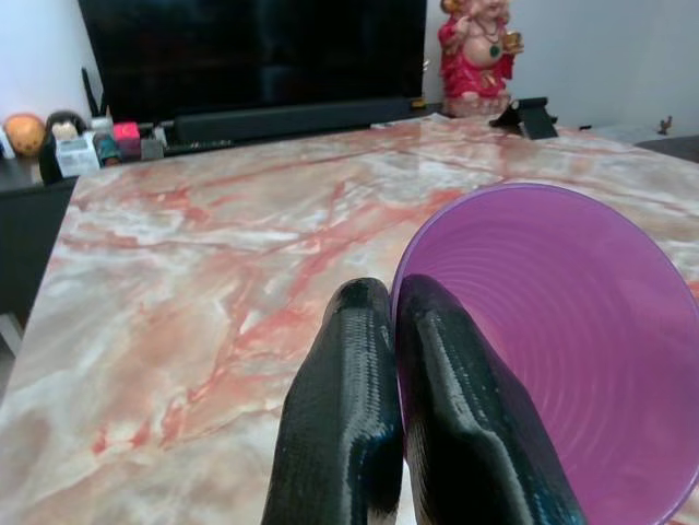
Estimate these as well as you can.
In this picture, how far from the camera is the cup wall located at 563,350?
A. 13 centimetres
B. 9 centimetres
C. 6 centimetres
A

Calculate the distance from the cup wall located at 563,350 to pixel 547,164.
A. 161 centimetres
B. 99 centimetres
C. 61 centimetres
C

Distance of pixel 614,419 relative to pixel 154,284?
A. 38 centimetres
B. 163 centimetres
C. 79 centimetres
A

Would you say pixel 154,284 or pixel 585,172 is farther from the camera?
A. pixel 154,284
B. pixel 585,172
B

